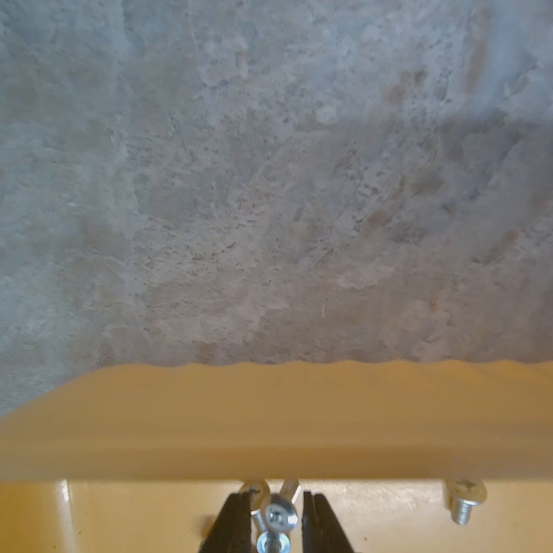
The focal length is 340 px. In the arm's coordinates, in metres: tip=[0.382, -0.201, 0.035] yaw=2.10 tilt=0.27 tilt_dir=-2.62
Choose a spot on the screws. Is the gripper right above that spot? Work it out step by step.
Screws: pixel (279, 519)
Spot straight below the gripper: (279, 460)
Error right in the image ≈ 0.000 m
Error up in the image ≈ -0.017 m
Image right, in the arm's axes = (cos(yaw), sin(yaw)) = (cos(2.10), sin(2.10)) = (-0.505, 0.863)
Image up, in the arm's axes = (-sin(yaw), cos(yaw)) = (-0.863, -0.505)
Move = error right · image right + error up · image up = 0.000 · (-0.505, 0.863) + (-0.017) · (-0.863, -0.505) = (0.015, 0.009) m
Goal = tip + move = (0.382, -0.201) + (0.015, 0.009) = (0.397, -0.192) m
Length of the move = √(0.015² + 0.009²) = 0.017 m
Lined up (within 0.02 m)? 0.017 < 0.02, so yes
